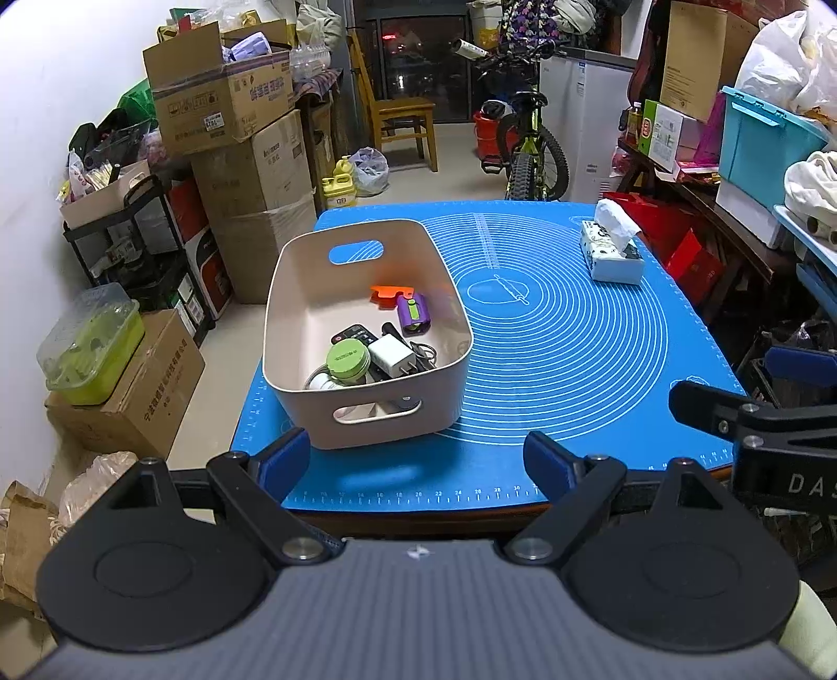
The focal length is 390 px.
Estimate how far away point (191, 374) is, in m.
1.052
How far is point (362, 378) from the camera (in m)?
0.428
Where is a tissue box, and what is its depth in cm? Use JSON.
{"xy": [611, 265], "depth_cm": 58.0}
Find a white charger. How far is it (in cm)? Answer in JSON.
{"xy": [391, 355], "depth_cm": 44.0}
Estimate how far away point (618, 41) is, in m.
1.587
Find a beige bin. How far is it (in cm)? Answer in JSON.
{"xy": [318, 298], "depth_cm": 57.9}
